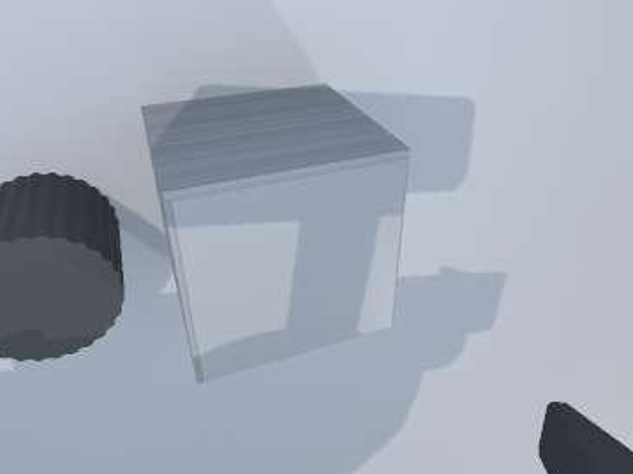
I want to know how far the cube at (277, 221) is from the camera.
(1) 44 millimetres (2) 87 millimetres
2
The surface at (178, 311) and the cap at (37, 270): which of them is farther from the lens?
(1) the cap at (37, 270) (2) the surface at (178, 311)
2
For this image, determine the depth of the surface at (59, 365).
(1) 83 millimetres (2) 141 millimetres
2
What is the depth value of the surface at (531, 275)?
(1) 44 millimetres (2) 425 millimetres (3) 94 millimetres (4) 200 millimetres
4
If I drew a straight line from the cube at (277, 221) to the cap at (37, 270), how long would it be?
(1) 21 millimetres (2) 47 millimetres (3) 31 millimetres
2
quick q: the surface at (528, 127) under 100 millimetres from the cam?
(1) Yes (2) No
2
